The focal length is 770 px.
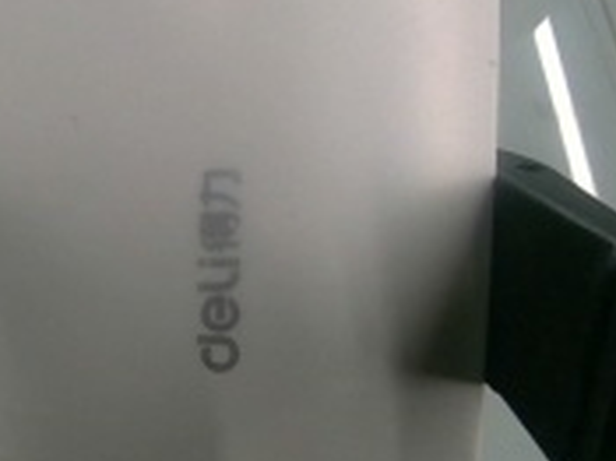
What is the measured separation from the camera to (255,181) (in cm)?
8.5

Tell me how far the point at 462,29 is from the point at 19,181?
53 mm

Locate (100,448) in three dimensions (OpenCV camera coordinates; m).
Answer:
(-0.024, 0.025, 0.088)

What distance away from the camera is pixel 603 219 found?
8.5 centimetres

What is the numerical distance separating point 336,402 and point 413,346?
0.43 inches

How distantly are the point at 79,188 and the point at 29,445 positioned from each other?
0.031 metres

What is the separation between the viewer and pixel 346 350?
0.091 meters

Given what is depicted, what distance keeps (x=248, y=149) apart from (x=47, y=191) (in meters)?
0.023

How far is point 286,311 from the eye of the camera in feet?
0.290

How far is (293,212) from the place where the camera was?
0.087m

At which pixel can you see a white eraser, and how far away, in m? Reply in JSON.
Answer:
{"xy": [220, 174], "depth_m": 0.085}

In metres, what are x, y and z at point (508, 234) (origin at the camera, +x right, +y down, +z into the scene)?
(0.022, 0.000, 0.092)

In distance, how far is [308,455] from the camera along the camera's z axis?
9.2 centimetres

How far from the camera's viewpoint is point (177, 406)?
3.46 inches

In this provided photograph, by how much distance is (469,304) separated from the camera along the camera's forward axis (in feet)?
0.308
